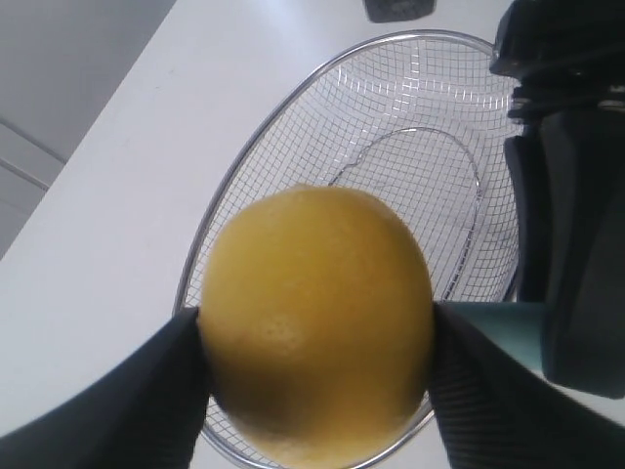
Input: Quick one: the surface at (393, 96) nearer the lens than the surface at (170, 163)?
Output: Yes.
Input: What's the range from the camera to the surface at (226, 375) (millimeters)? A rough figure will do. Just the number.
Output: 102
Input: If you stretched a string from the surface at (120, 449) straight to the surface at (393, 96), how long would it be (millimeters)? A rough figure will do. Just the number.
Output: 356
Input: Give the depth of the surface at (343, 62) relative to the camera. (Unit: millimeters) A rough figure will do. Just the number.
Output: 370
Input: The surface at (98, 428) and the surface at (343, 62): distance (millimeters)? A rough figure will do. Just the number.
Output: 339
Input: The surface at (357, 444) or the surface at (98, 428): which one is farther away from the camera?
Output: surface at (357, 444)
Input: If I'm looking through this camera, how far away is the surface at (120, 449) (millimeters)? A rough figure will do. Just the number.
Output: 69
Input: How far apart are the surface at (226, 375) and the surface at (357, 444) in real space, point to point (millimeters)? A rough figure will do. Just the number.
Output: 31
